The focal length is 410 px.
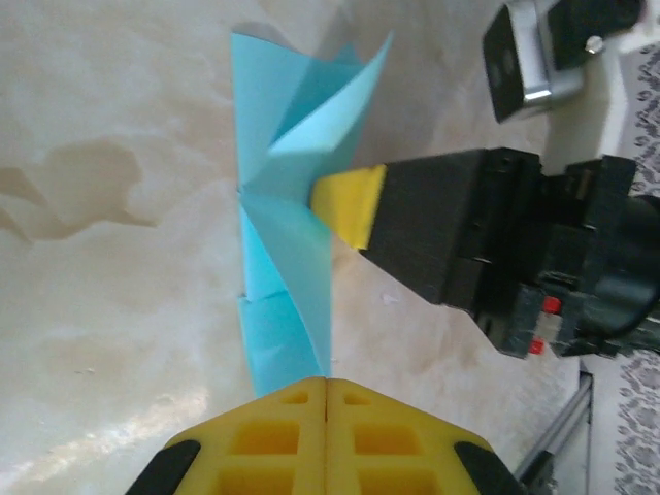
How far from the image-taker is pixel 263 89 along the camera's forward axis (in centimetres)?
16.0

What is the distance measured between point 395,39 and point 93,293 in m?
0.192

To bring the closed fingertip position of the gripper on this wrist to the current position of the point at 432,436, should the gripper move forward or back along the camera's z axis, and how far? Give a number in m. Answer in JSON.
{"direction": "back", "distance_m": 0.028}

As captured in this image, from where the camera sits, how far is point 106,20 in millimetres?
119

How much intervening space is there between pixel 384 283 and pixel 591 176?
4.76 inches

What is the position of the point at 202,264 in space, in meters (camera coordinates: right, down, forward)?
(-0.044, 0.005, 0.147)

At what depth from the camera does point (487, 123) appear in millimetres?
302

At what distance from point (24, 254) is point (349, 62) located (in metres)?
0.155

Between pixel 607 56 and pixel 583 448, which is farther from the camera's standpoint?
pixel 583 448

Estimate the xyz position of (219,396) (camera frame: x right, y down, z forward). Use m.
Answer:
(-0.040, 0.056, 0.155)

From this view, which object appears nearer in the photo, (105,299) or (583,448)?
(105,299)

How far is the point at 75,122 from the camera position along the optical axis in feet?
0.379

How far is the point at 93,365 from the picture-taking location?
123 mm

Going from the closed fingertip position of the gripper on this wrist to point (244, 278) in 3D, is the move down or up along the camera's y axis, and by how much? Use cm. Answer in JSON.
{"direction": "up", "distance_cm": 2.3}

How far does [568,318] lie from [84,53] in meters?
0.166

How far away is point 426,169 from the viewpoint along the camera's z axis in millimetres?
147

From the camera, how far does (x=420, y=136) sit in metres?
0.240

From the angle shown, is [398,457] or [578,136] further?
[578,136]

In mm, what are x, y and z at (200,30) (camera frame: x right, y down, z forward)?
(-43, -77, 140)

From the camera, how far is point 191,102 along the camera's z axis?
5.48 inches

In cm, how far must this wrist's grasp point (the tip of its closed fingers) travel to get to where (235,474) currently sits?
3.7

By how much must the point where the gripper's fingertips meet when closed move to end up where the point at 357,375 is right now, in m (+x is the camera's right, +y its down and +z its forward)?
(0.017, 0.031, 0.120)

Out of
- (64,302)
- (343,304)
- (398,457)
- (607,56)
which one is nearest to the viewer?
(398,457)

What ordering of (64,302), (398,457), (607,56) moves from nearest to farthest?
1. (398,457)
2. (64,302)
3. (607,56)

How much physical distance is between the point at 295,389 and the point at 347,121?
0.124 meters

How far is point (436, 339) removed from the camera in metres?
0.270

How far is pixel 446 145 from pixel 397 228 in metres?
0.137
